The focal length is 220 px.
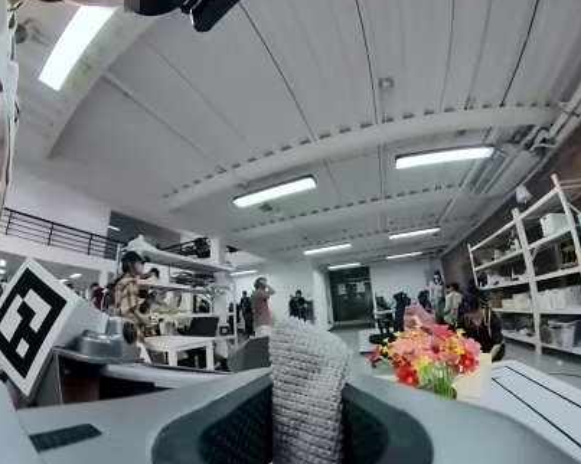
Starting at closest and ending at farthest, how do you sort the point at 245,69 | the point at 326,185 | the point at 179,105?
the point at 245,69
the point at 179,105
the point at 326,185

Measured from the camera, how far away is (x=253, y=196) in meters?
3.009

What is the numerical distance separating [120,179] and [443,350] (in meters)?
3.943

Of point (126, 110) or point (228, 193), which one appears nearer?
point (126, 110)

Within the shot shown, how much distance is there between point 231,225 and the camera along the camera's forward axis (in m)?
4.824

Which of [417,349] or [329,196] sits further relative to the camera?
[329,196]

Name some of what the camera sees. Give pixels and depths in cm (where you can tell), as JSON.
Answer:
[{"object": "grey knitted cloth", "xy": [309, 441]}, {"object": "flowers", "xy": [426, 358], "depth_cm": 22.0}]

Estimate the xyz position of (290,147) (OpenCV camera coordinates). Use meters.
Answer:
(-0.004, -1.068, 2.699)

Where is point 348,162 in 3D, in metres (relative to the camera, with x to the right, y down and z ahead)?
(0.814, -1.011, 3.023)

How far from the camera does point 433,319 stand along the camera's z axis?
3899 mm

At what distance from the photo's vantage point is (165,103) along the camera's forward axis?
1.870 meters

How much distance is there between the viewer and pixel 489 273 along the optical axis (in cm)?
341.8

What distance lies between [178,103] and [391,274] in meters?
6.122

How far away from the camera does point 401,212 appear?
4.658 meters

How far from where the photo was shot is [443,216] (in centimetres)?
463.9

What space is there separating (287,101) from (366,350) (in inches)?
167.71

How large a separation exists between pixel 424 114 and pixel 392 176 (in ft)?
4.383

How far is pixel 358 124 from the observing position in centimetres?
234.1
